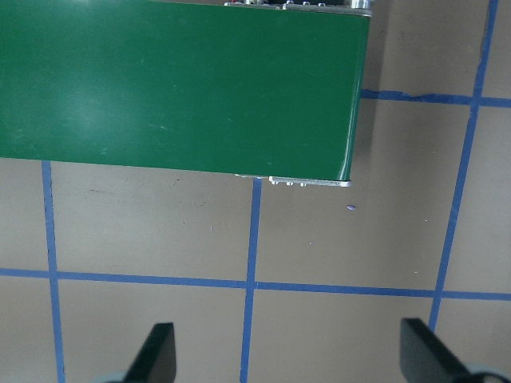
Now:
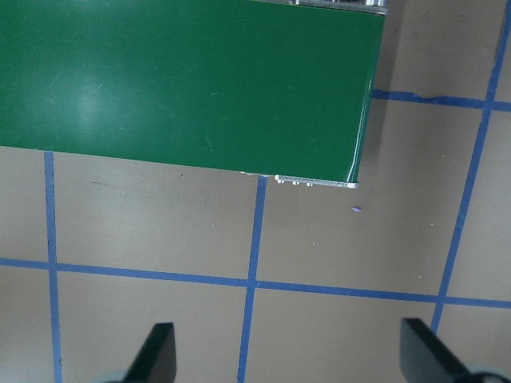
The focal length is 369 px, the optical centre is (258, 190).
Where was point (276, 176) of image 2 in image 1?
[270, 178]
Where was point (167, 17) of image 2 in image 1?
[158, 26]
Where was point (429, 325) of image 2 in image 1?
[428, 320]
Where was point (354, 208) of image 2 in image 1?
[349, 207]
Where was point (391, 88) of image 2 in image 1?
[380, 88]
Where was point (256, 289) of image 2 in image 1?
[255, 290]
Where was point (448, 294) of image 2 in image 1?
[445, 289]
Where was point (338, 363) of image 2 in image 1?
[339, 361]
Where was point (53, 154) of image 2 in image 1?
[51, 163]
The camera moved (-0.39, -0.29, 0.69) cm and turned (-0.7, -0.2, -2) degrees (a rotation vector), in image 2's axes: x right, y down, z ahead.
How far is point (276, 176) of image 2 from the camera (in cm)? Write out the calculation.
Match in image 1: (270, 178)
Lens distortion: small
Corrected for the turn = (270, 178) rotated by (0.7, 0.2, 2) degrees = (272, 174)
Shift in x = 272 − 276 = -4 px, too small to triangulate
Depth by eye ≈ 35.0 cm
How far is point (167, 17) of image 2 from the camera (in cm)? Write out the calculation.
Match in image 1: (158, 26)
Lens distortion: small
Corrected for the turn = (158, 26) rotated by (0.7, 0.2, 2) degrees = (165, 17)
Shift in x = 165 − 167 = -2 px, too small to triangulate
Depth by eye ≈ 31.9 cm
